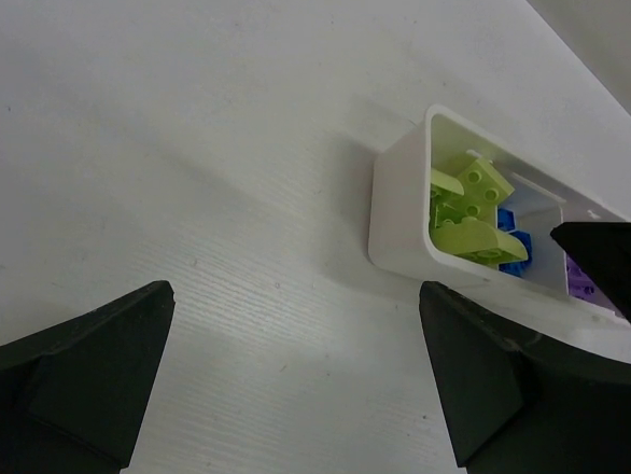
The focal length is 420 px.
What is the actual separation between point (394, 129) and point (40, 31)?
222mm

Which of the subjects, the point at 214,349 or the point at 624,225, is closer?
the point at 214,349

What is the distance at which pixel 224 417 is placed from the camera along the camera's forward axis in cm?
20.4

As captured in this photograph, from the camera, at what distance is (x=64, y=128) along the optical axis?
0.20 meters

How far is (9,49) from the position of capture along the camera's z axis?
191 mm

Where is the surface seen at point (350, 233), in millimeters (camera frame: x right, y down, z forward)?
(22, -2, 271)

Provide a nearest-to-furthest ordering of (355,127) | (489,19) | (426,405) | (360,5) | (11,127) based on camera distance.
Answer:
(11,127)
(426,405)
(355,127)
(360,5)
(489,19)

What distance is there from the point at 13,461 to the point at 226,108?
0.20m

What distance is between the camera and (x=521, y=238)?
35.1 cm

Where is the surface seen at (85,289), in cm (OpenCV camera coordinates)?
(-10.2, 2.3, 18.5)

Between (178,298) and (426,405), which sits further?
(426,405)

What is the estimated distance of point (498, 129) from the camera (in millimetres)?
392

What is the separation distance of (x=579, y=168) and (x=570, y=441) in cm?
48.5

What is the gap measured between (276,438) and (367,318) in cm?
9.0

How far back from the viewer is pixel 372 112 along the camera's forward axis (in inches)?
12.06

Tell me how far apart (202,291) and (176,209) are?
44 mm

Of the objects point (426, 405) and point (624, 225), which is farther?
point (426, 405)

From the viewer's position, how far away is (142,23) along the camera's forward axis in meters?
0.23

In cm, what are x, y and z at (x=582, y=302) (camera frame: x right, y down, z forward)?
(18.4, 4.5, 28.6)

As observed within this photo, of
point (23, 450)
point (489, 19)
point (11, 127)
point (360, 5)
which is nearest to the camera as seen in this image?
point (23, 450)

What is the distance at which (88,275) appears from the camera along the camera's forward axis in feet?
0.61

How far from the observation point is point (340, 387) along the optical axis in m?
0.24

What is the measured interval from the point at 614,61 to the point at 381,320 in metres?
0.53
